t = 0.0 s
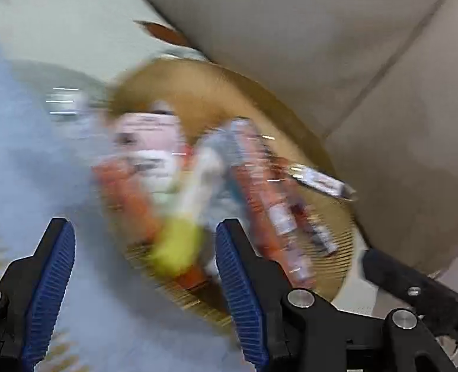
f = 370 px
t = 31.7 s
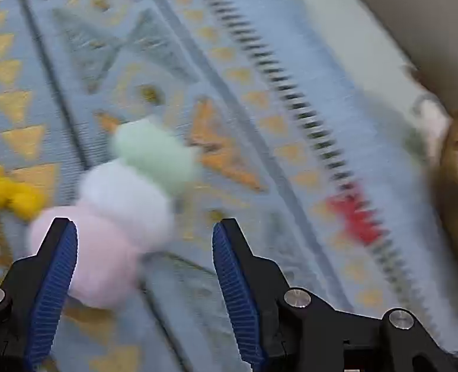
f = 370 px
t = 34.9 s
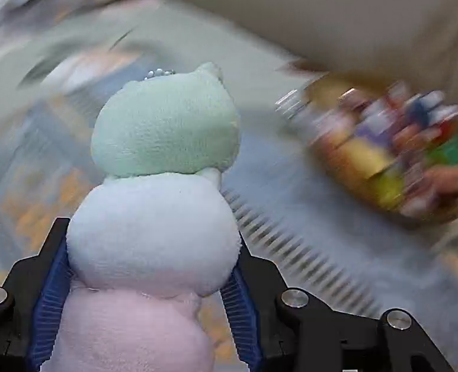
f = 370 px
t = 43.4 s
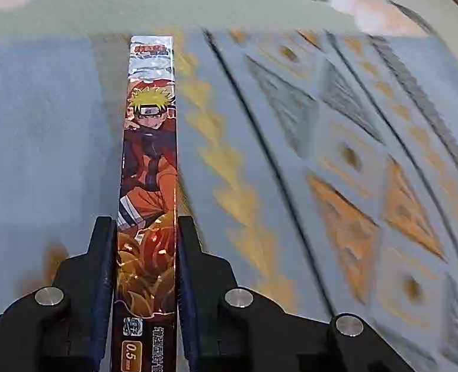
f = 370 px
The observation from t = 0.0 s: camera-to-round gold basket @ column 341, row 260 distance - 33.5 cm
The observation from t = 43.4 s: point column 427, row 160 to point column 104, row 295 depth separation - 18.6 cm
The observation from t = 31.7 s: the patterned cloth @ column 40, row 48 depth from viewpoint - 20.6 cm
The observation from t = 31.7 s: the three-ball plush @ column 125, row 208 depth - 16.6 cm
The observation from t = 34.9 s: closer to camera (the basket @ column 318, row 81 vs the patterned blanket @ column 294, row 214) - the patterned blanket
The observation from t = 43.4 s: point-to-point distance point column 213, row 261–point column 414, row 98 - 29.5 cm
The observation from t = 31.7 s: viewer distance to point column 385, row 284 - 27.6 cm
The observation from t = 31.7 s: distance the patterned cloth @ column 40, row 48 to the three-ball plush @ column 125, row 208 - 13.4 cm
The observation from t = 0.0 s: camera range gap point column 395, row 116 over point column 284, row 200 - 11.1 cm
